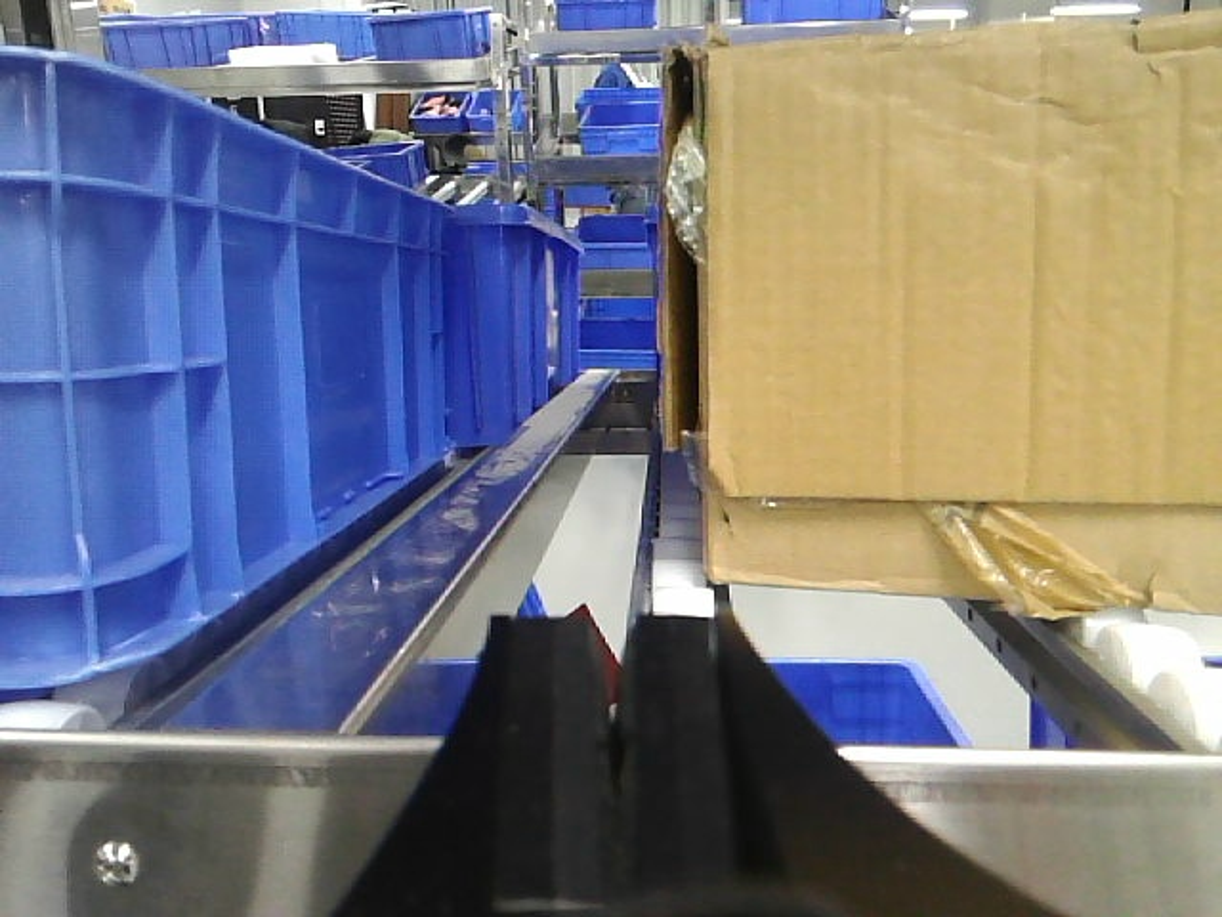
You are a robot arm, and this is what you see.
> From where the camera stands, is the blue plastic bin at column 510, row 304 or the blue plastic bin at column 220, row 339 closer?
the blue plastic bin at column 220, row 339
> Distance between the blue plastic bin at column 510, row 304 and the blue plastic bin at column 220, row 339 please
about 38 centimeters
